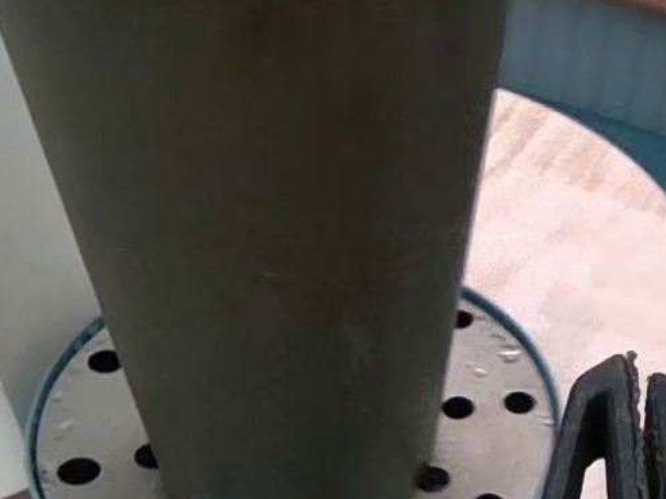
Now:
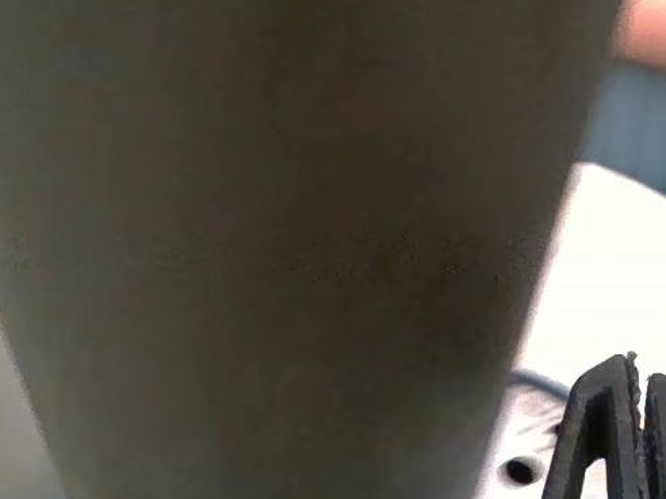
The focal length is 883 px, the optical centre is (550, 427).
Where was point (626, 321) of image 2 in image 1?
[551, 241]
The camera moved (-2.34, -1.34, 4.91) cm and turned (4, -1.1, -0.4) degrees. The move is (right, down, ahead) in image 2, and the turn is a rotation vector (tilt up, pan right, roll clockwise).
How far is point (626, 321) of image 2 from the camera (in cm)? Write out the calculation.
Same point in image 1: (551, 241)
Lens distortion: small
Without the rotation = (551, 241) rotated by (-4, 1.1, 0.4) degrees = (569, 305)
Shift in x = 569 - 626 = -57 px
Pixels from centre = 569 - 550 = 19 px
Depth = (focal length * move right - pixels from centre * move ahead) / shift = (883 * (-2.34) - 19 * 4.91) / (-57) = (-2066.22 - 93.29) / (-57) = -2159.51 / (-57) = 37.9 cm
